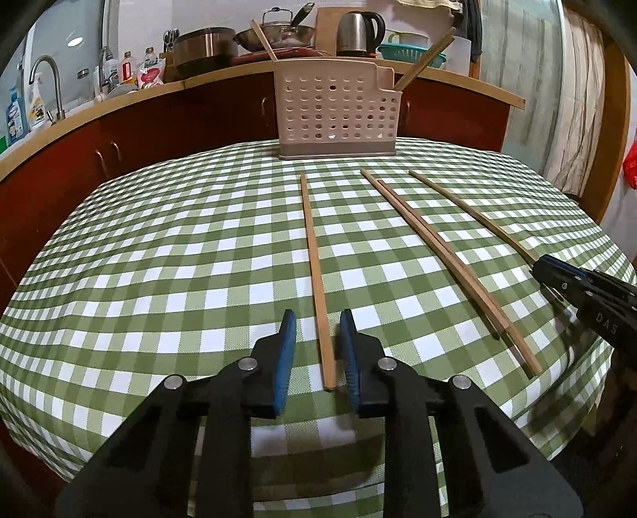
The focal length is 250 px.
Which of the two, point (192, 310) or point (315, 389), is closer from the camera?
point (315, 389)

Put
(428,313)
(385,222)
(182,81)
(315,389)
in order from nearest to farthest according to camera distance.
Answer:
(315,389), (428,313), (385,222), (182,81)

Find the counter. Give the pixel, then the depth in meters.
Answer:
(457, 81), 0.467 meters

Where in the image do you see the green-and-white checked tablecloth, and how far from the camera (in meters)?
(167, 255), 0.174 meters

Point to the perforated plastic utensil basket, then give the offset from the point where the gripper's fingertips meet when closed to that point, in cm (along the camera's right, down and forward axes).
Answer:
[337,109], offset (2.5, -23.5, 15.8)

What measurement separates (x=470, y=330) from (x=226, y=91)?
0.88 meters

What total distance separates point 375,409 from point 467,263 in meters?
0.15

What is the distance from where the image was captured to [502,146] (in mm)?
564

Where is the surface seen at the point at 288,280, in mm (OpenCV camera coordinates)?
(-19, 15, 154)

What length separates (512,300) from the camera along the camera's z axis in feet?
0.45

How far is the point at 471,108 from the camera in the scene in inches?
20.47

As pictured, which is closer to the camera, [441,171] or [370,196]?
[370,196]

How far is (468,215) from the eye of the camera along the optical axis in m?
0.22

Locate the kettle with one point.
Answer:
(360, 28)

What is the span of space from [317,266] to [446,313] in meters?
0.09

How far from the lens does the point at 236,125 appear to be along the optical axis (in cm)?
71.5

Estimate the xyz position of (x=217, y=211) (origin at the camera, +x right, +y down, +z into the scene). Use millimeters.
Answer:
(-99, -45, 224)

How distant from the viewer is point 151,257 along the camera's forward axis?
6.72 inches

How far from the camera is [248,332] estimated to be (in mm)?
126

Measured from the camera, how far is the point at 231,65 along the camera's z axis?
67.0 centimetres

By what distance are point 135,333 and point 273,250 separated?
0.379ft
